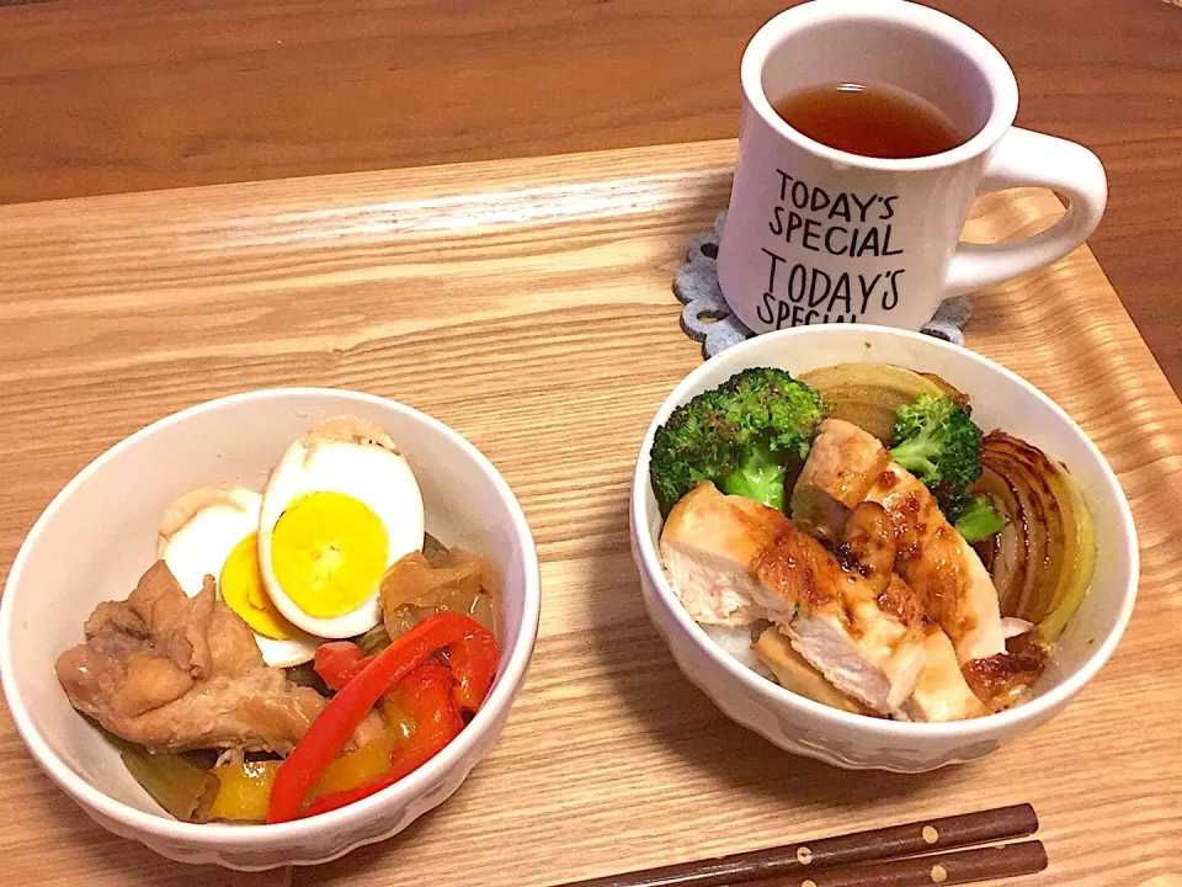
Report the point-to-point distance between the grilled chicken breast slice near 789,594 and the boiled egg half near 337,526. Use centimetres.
12 cm
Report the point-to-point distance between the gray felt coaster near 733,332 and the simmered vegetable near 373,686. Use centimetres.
18 cm
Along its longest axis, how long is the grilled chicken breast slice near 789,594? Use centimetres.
7 cm
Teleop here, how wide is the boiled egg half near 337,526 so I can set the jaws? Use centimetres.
4 cm
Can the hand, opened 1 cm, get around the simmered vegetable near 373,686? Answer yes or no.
no
